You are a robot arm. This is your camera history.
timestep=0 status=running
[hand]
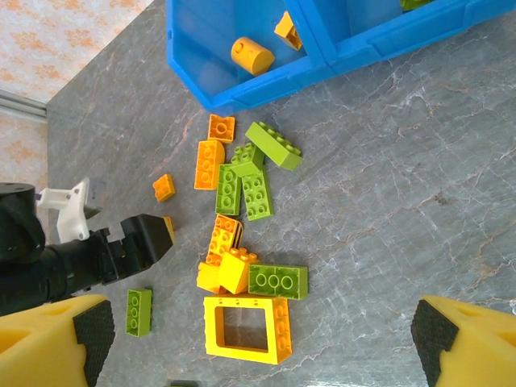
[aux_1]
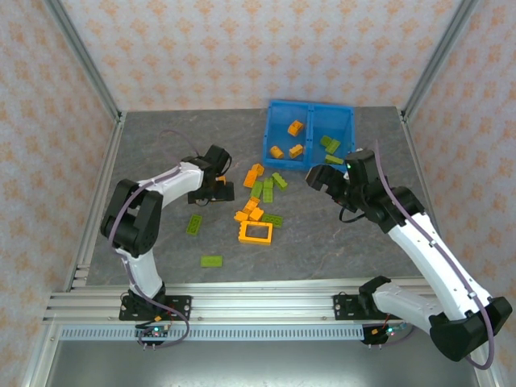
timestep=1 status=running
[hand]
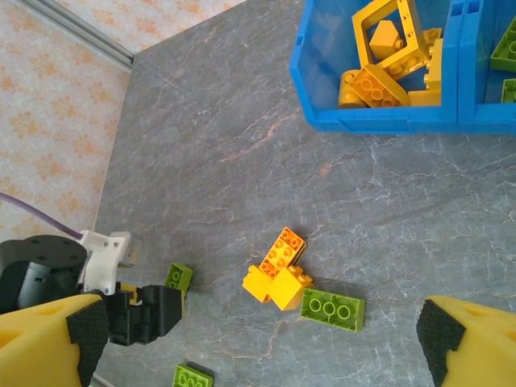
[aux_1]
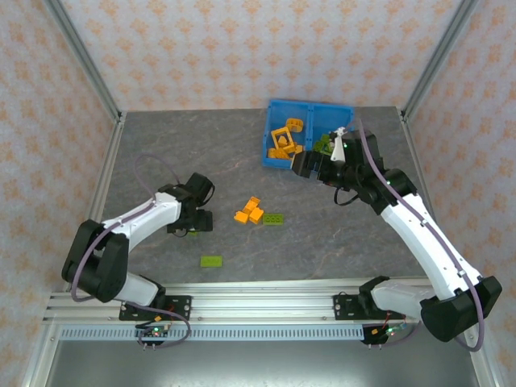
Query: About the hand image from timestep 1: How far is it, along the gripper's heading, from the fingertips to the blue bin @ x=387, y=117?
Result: 243 millimetres ahead.
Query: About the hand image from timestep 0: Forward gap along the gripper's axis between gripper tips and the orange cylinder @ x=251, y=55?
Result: I'd say 334 millimetres.
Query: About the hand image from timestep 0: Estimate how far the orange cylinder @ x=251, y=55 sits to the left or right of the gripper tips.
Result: Roughly 12 millimetres to the left for the orange cylinder @ x=251, y=55.
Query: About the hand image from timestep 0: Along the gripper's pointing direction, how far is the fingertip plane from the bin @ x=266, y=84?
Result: 276 millimetres along the approach axis.
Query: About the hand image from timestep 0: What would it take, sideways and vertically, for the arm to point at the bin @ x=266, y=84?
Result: Move 5 millimetres to the right and 28 millimetres up to align with the bin @ x=266, y=84.
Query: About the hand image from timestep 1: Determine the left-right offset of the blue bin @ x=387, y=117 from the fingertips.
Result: 124 millimetres to the right to line up with the blue bin @ x=387, y=117.
